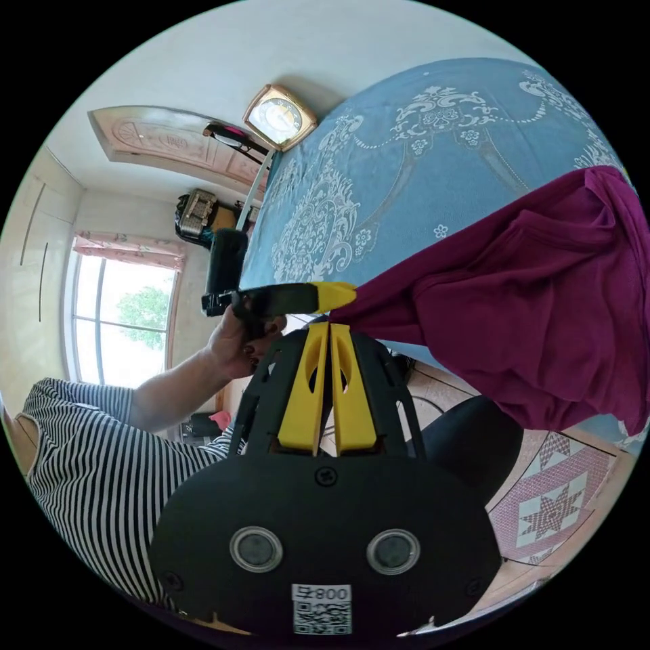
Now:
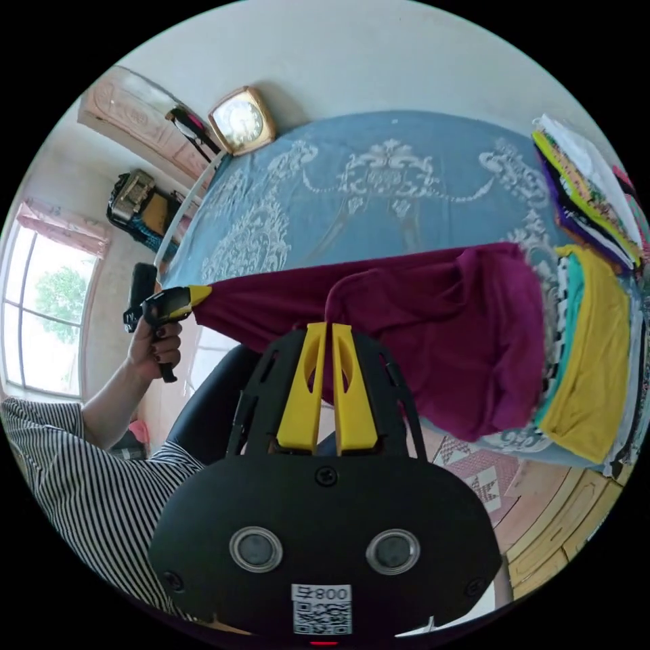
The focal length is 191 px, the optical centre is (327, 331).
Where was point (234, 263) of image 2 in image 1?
[302, 239]
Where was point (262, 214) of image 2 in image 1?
[323, 187]
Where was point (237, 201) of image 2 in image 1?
[297, 185]
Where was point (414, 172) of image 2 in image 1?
[468, 105]
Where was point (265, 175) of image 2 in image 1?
[318, 154]
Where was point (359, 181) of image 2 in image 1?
[415, 126]
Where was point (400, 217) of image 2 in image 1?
[473, 145]
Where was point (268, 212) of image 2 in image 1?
[329, 183]
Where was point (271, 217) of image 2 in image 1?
[332, 185]
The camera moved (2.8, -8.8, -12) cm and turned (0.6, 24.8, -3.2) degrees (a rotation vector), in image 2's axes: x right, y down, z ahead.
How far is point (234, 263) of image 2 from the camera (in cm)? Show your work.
In image 1: (302, 239)
Lens distortion: too large to triangulate
Depth ≈ 74.6 cm
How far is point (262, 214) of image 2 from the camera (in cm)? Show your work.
In image 1: (323, 187)
Lens distortion: too large to triangulate
Depth ≈ 73.1 cm
